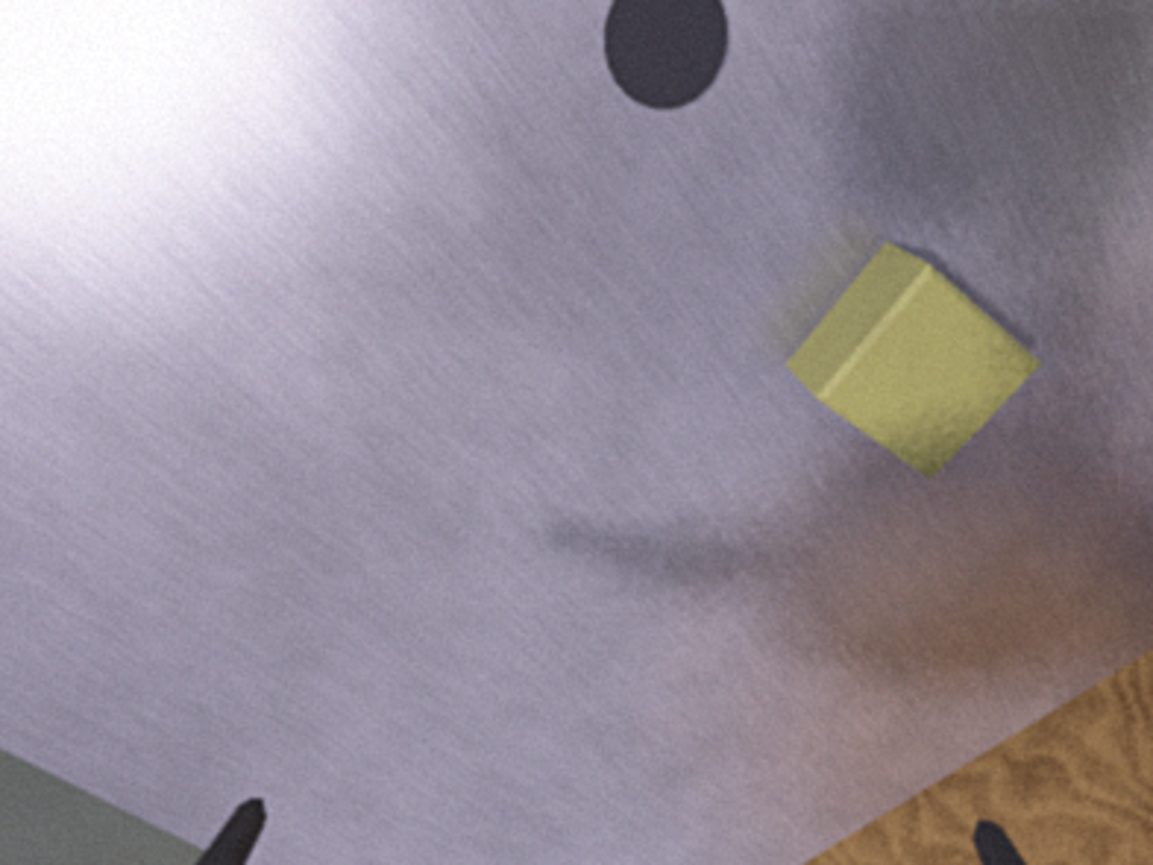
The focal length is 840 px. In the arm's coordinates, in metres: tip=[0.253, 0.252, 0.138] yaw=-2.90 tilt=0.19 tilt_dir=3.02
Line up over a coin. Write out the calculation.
Coin: at (664, 36)
Where the gripper would land: (548, 469)
Error right in the picture ≈ 0.025 m
Error up in the picture ≈ 0.095 m
Picture right, in the arm's axes = (cos(yaw), sin(yaw)) = (cos(-2.90), sin(-2.90)) = (-0.971, -0.239)
Picture up, in the arm's axes = (-sin(yaw), cos(yaw)) = (0.239, -0.971)
Move = error right × picture right + error up × picture up = 0.025 × (-0.971, -0.239) + 0.095 × (0.239, -0.971) = (-0.002, -0.098) m
New position = tip + move = (0.253, 0.252) + (-0.002, -0.098) = (0.251, 0.154) m
Length of the move = √((-0.002)² + (-0.098)²) = 0.098 m
Lined up already (within 0.02 m)? 0.098 ≥ 0.02, so no
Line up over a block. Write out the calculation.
Block: at (910, 362)
Where the gripper would land: (548, 469)
Error right in the picture ≈ 0.078 m
Error up in the picture ≈ 0.033 m
Picture right, in the arm's axes = (cos(yaw), sin(yaw)) = (cos(-2.90), sin(-2.90)) = (-0.971, -0.239)
Picture up, in the arm's axes = (-sin(yaw), cos(yaw)) = (0.239, -0.971)
Move = error right × picture right + error up × picture up = 0.078 × (-0.971, -0.239) + 0.033 × (0.239, -0.971) = (-0.068, -0.051) m
New position = tip + move = (0.253, 0.252) + (-0.068, -0.051) = (0.185, 0.201) m
Length of the move = √((-0.068)² + (-0.051)²) = 0.085 m
Lined up already (within 0.02 m)? 0.085 ≥ 0.02, so no
